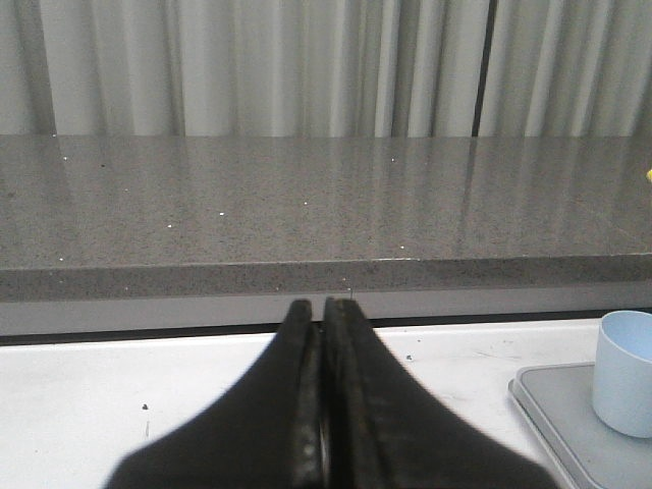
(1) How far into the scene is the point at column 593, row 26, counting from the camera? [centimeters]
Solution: ~120.2 cm
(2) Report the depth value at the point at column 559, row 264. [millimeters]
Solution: ~609 mm
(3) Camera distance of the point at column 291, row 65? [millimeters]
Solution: ~1166 mm
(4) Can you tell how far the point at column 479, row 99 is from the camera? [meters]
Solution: ~1.237 m
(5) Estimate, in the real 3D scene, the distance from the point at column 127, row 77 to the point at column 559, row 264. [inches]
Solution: ~38.3 in
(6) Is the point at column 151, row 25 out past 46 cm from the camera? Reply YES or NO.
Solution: YES
